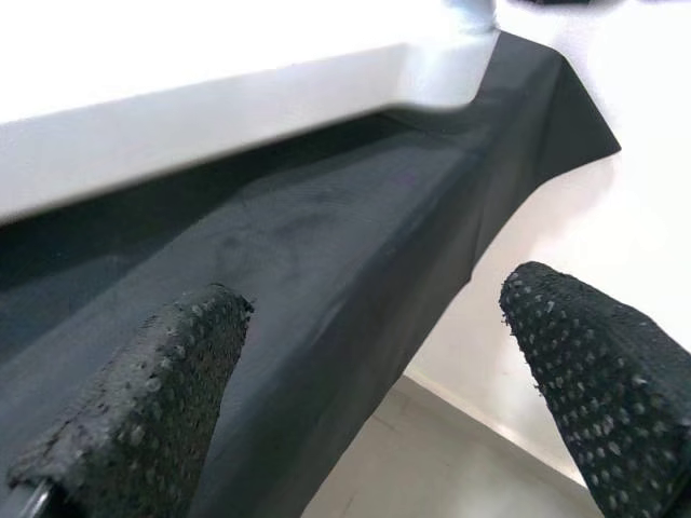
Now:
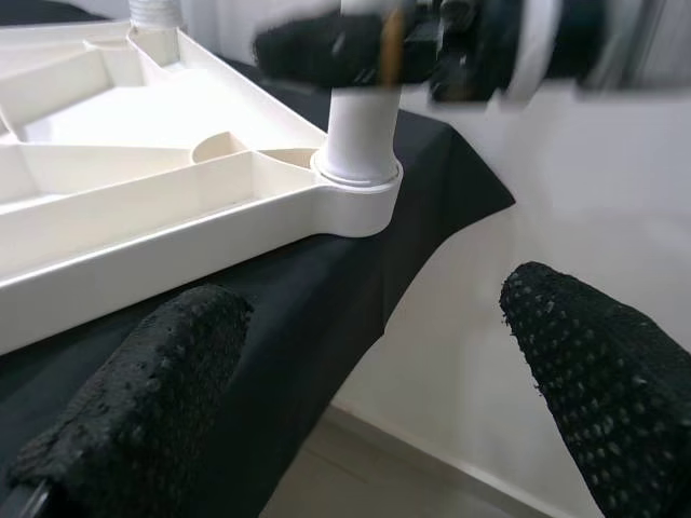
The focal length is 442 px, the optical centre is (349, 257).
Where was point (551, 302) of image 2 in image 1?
on the gripper
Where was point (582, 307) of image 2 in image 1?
on the gripper
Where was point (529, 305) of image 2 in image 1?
on the gripper
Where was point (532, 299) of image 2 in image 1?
on the gripper
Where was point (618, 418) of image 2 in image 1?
on the gripper
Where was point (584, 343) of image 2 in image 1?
on the gripper
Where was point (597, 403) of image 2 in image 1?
on the gripper
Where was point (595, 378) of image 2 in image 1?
on the gripper
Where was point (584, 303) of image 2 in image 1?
on the gripper
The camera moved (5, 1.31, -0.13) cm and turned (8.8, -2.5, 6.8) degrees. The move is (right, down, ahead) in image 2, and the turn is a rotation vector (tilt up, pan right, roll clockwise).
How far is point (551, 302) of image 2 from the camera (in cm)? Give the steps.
Same point in image 1: it moves with the camera, so can't triangulate
Estimated depth ≈ 8.2 cm
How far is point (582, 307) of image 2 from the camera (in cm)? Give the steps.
Same point in image 1: it moves with the camera, so can't triangulate
Estimated depth ≈ 7.8 cm
